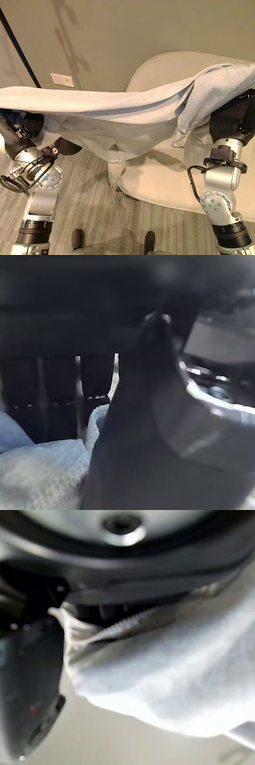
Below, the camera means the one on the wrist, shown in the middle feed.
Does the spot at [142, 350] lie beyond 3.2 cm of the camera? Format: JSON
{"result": true}
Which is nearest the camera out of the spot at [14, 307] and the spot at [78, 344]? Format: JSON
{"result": "spot at [14, 307]"}
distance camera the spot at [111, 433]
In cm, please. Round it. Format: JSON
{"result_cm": 8}
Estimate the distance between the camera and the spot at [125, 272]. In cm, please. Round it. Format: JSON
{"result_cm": 6}
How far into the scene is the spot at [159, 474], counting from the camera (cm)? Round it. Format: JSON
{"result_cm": 7}
